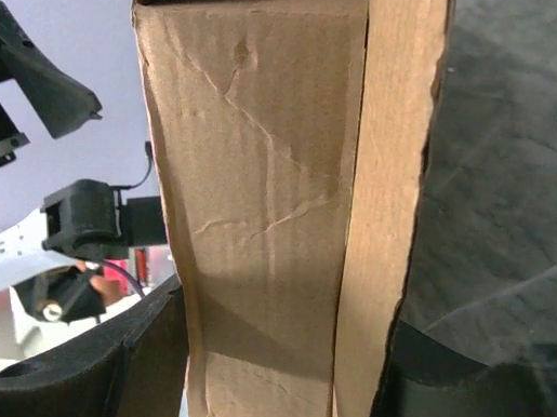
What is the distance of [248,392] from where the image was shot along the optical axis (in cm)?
12.2

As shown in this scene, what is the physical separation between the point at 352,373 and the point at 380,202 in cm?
3.9

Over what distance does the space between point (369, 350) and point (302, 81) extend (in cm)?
5.1

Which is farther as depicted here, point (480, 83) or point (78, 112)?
point (78, 112)

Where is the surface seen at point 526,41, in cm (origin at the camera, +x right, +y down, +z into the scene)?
(6.5, -4.4, 12.3)

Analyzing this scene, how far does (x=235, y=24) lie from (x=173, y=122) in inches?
0.94

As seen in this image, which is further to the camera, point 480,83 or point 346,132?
point 480,83

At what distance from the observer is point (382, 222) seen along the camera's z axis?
0.077m

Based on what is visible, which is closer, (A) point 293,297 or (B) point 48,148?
(A) point 293,297

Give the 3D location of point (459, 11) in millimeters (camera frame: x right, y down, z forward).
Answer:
(55, -60, 143)

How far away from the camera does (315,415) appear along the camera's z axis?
0.120 metres

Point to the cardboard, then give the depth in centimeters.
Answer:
(281, 204), 10.0 centimeters

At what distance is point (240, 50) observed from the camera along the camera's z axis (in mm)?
89

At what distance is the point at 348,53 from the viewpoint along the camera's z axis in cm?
8.5

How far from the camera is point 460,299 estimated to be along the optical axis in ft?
0.503

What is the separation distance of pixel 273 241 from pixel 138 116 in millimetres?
760

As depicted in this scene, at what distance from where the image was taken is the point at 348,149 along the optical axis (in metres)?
0.092

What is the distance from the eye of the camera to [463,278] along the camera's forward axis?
0.496ft
